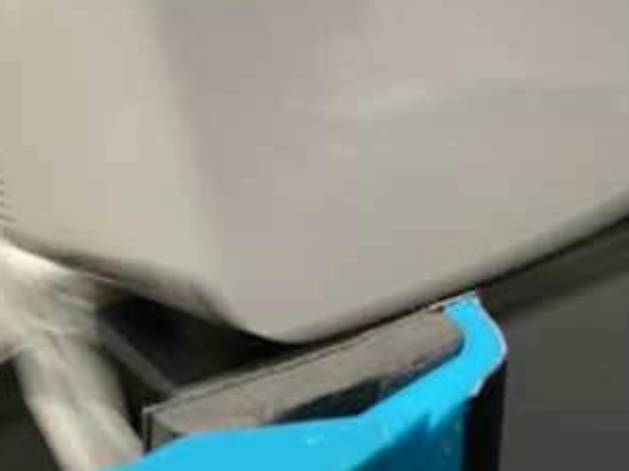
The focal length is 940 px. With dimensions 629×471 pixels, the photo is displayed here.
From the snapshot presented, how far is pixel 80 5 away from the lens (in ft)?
1.138

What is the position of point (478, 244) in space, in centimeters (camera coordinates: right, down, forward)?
(7.0, 0.4, 40.2)

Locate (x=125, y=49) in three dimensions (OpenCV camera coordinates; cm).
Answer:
(-6.6, -6.5, 33.0)

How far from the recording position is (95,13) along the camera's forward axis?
1.112 feet

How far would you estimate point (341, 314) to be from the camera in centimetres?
37.1

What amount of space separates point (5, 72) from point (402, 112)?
0.184 metres

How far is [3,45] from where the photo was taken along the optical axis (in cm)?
42.0

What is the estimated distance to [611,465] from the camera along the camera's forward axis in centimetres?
21.9

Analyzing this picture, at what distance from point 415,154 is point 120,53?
0.121 meters

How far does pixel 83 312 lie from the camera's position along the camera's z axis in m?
0.465

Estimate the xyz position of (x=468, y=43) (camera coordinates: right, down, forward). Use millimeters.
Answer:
(63, -79, 385)

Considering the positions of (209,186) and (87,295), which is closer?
(209,186)

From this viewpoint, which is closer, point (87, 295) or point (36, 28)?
point (36, 28)

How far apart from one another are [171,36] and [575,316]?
163 mm

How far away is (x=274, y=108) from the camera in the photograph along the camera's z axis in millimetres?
342

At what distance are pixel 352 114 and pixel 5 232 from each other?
0.759 feet

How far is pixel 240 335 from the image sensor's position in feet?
1.246

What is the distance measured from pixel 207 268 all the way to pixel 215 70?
7.0cm

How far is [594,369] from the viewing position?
0.881 ft

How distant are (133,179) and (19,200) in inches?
5.29
